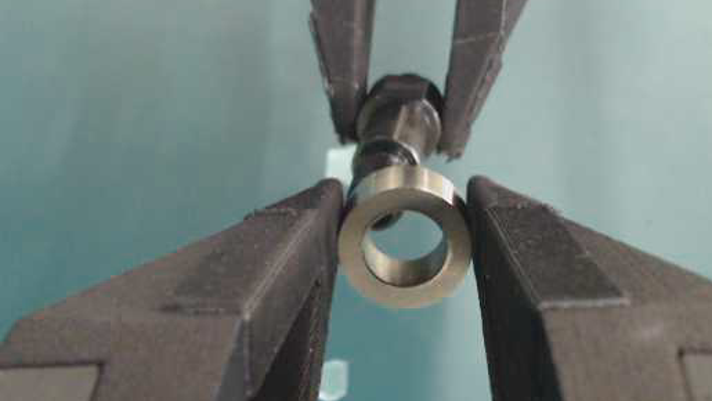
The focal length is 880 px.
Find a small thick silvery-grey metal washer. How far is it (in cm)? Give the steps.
Location: (382, 195)
Edge pixels: (405, 166), (405, 307)
Span in the image = 307 - 166 = 141 px
Real span ~ 2.3 cm
Distance from the camera = focal length * real span / span in the image = 880 * 2.3 / 141 = 14.4 cm
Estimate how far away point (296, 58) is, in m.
0.365
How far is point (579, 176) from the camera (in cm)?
35.3
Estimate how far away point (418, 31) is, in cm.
38.7
